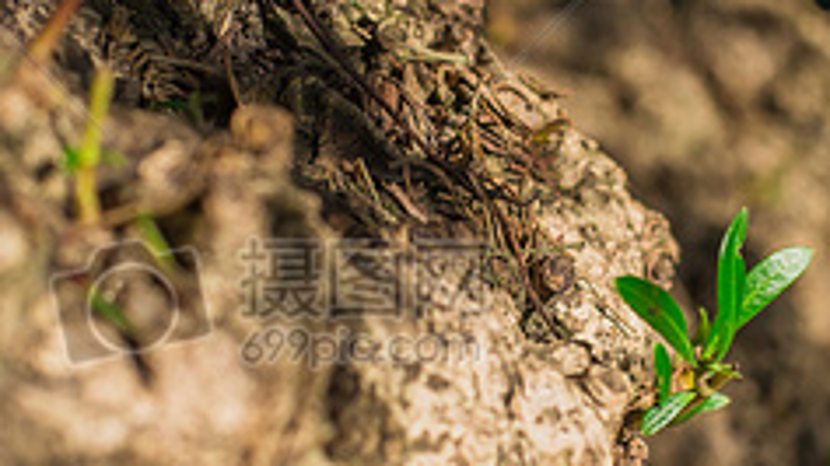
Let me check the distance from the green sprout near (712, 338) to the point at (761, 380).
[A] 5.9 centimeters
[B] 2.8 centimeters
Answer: A
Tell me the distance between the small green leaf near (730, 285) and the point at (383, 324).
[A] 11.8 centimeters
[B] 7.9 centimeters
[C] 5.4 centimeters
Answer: C
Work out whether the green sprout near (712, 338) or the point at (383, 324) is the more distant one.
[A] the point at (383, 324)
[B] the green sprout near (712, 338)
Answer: B
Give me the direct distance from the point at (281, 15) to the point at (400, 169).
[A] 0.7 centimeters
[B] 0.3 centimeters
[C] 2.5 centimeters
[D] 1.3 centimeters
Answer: C
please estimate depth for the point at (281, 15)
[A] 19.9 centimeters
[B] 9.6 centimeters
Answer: A
